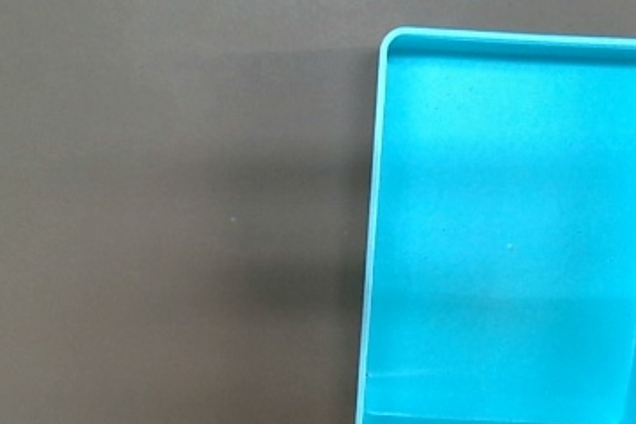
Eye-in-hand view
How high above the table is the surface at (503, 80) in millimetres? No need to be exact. 0 mm.
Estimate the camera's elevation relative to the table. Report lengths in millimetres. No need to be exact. 520 mm.
